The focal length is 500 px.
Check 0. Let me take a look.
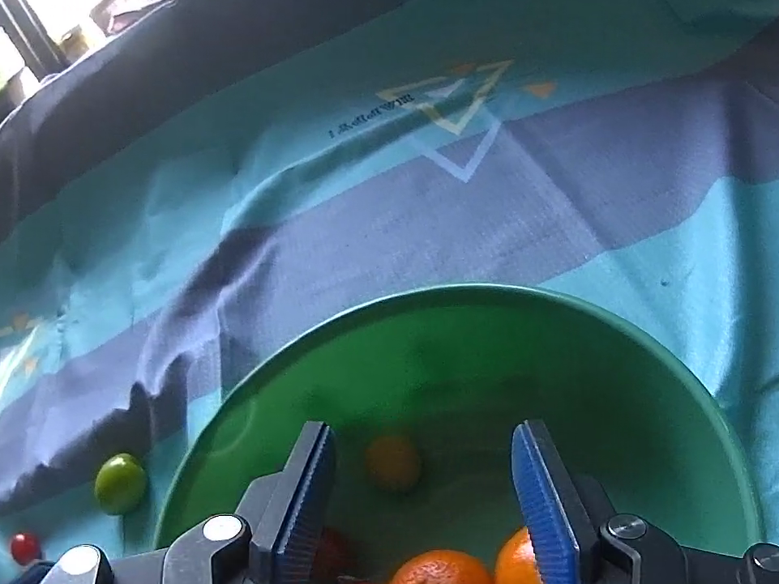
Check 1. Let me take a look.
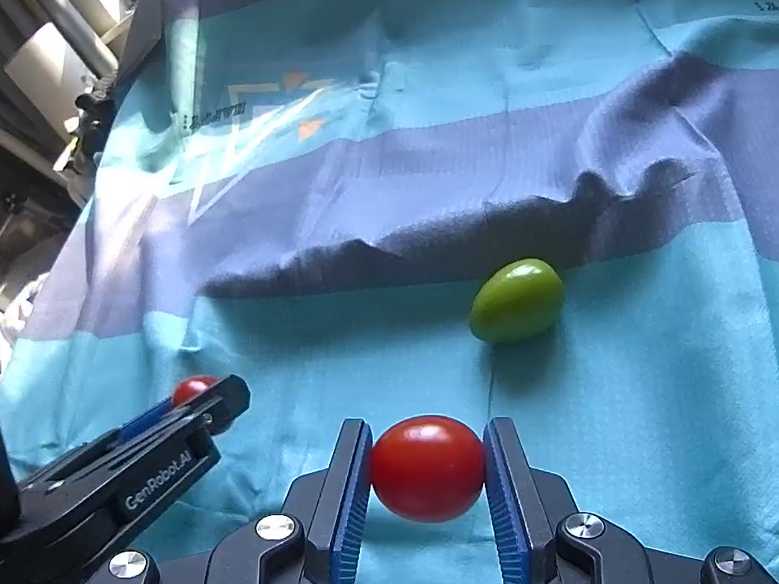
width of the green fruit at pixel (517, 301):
4.6 cm
